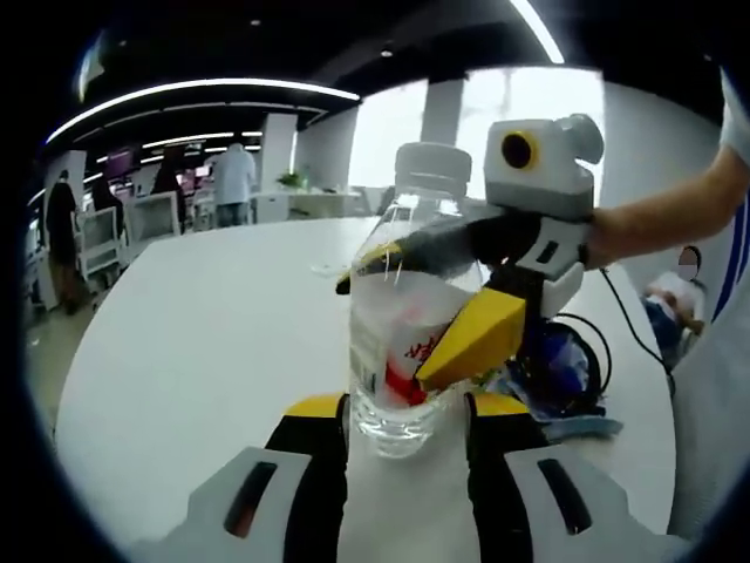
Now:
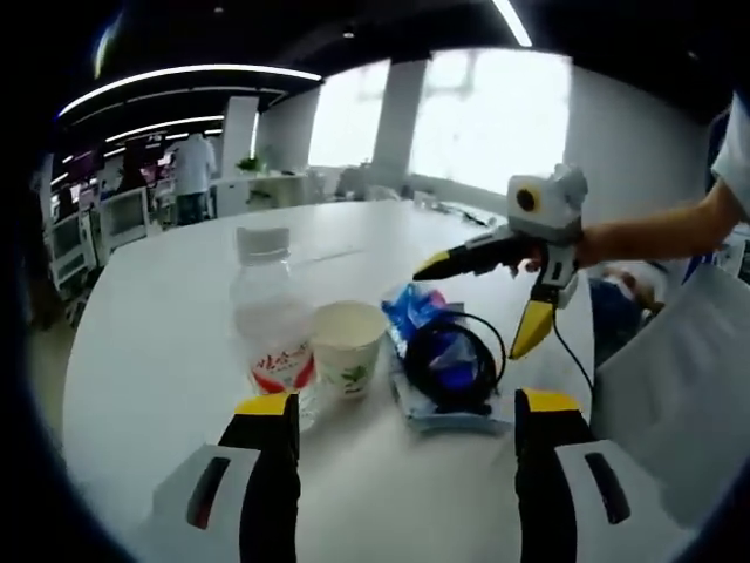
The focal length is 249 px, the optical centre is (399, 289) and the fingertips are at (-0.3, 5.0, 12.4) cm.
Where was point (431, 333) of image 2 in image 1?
[542, 335]
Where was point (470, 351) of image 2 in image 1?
[580, 354]
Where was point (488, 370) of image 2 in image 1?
[596, 374]
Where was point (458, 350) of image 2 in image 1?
[570, 352]
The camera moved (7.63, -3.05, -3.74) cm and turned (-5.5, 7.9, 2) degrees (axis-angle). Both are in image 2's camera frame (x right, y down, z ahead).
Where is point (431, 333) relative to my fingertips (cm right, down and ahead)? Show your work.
Match in image 1: (542, 335)
Lens distortion: too large to triangulate
Depth by eye ≈ 27.3 cm
Right of the camera = (x - centre x) * depth / focal length = (431 - 399) * 27.3 / 249 = 3.5 cm
Down from the camera = (y - centre y) * depth / focal length = (333 - 289) * 27.3 / 249 = 4.8 cm
From the fingertips = (right, down, depth) - fingertips = (3.5, 4.8, 27.3) - (-0.3, 5.0, 12.4) = (3.8, -0.2, 14.9) cm
If I closed now, would that point be between the fingertips? no
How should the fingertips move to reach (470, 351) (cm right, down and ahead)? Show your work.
Match in image 1: (580, 354)
Lens distortion: too large to triangulate
Depth by eye ≈ 26.6 cm
Right of the camera ≈ 8.0 cm
Down from the camera ≈ 7.0 cm
From the fingertips = (right, down, depth) - fingertips = (8.0, 7.0, 26.6) - (-0.3, 5.0, 12.4) = (8.3, 2.0, 14.2) cm
If I closed now, would that point be between the fingertips? no
